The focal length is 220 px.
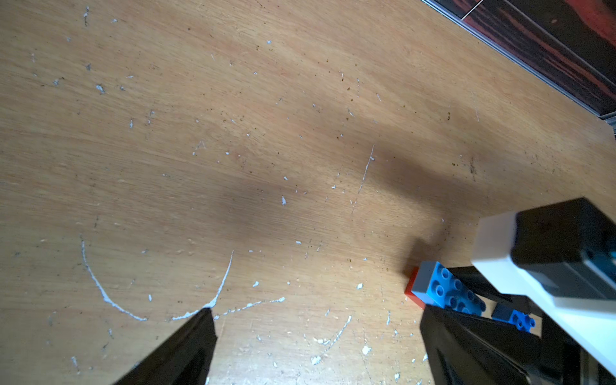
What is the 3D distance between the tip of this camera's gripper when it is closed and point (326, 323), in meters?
0.116

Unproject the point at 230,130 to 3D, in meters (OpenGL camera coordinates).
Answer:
(-0.077, 0.055, -0.199)

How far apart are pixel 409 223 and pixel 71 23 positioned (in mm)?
351

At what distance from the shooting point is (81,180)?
0.507 feet

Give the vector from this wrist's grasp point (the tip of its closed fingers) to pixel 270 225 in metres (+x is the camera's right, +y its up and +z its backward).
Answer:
(-0.040, 0.025, -0.099)

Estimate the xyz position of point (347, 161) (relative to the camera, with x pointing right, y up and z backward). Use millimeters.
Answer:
(36, 34, -236)

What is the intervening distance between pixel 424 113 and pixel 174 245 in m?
0.323

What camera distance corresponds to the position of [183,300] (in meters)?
0.161

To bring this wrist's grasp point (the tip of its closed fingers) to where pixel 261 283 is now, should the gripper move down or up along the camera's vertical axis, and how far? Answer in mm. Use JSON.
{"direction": "down", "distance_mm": 20}

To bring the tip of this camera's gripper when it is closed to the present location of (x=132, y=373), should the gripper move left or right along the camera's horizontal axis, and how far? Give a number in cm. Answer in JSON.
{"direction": "left", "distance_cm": 5.4}

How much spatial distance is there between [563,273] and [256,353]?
190 mm

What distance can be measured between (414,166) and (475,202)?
4.30 inches

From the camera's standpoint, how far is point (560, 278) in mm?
85

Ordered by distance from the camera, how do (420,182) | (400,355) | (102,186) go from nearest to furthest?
1. (102,186)
2. (400,355)
3. (420,182)

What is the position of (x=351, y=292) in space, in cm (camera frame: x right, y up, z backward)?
(3.6, -8.9, -20.9)

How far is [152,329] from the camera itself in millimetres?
152

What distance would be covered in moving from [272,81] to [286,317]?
0.213 meters

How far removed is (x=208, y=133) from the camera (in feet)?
0.627

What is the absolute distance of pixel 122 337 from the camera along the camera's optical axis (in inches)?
5.75

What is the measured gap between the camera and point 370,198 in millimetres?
237

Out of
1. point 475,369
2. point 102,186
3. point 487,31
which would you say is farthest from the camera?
point 487,31

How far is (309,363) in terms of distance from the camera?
0.603 feet

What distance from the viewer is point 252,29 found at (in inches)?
9.03

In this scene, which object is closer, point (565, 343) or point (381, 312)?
point (565, 343)

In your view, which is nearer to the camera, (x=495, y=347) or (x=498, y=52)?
(x=495, y=347)

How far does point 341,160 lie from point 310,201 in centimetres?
5.7

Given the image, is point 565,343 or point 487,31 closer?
point 565,343
